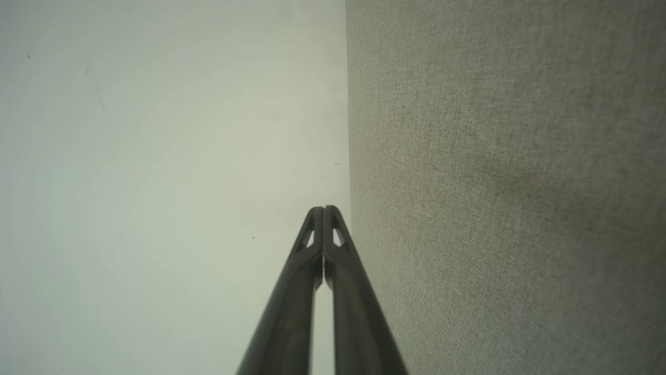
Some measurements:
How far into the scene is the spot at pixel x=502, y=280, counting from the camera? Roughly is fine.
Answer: I'd say 13 cm.
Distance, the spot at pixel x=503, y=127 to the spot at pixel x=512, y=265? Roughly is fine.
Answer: They're about 7 cm apart.
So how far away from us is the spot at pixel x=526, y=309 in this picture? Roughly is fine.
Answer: Maybe 12 cm.
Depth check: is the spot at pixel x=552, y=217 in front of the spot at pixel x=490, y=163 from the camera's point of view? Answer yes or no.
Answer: Yes
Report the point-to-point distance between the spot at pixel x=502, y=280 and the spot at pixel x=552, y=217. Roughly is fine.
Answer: Around 4 cm.
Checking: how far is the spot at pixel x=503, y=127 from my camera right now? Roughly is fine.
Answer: Approximately 12 cm.
